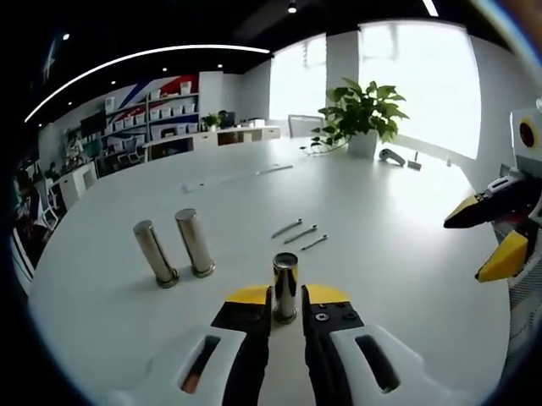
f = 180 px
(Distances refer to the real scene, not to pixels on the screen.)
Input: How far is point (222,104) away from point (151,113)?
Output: Approx. 210.1 centimetres
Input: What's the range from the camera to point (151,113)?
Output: Approx. 317.8 centimetres
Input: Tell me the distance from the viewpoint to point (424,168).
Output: Approx. 66.3 centimetres
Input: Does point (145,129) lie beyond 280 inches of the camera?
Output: No
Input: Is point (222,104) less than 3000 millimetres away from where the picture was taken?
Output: No
